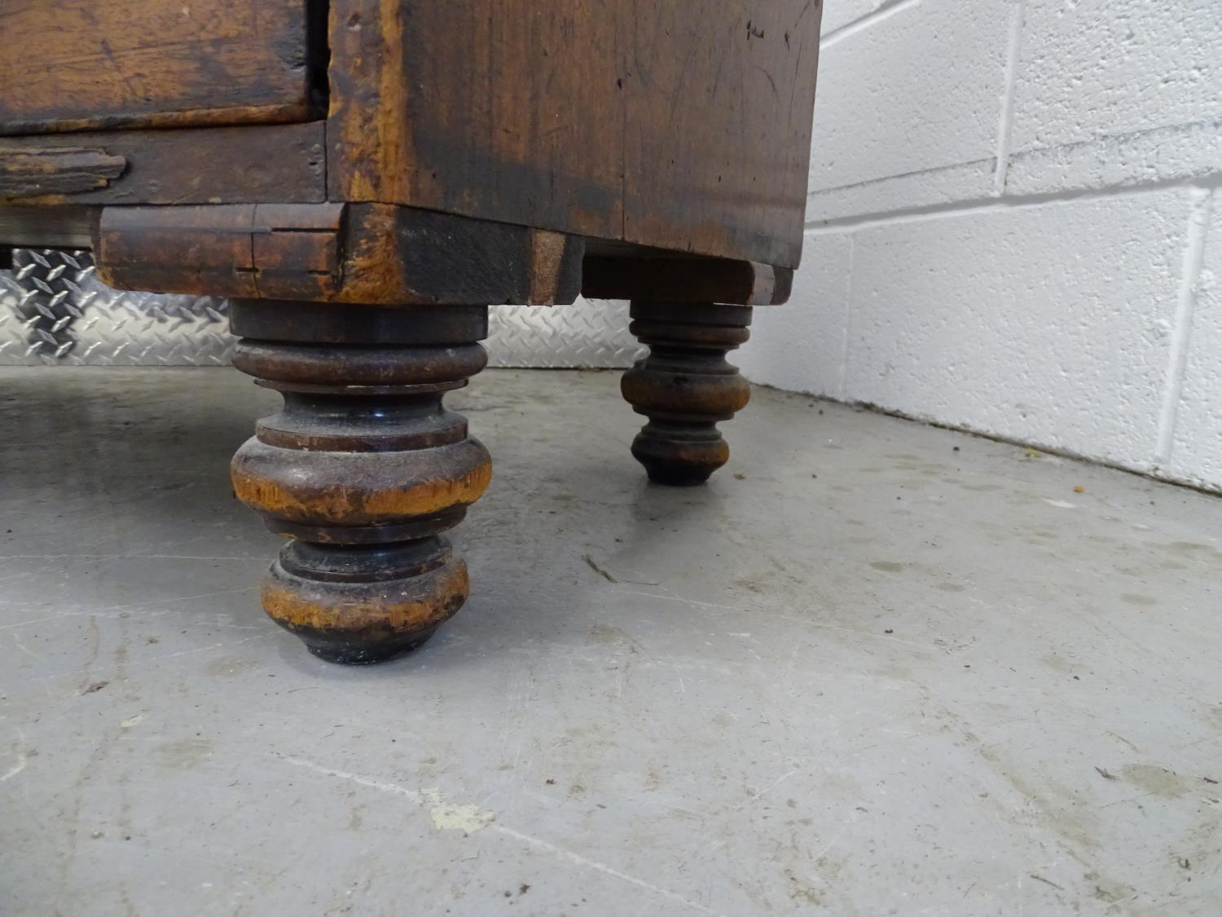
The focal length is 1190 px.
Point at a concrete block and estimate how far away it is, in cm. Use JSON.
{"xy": [1023, 319], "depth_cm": 120.1}
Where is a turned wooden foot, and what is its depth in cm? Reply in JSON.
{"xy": [362, 469], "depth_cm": 52.2}
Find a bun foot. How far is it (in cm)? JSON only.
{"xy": [686, 386], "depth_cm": 88.0}
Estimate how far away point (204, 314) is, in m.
1.68
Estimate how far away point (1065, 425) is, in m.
1.15
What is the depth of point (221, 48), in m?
0.49
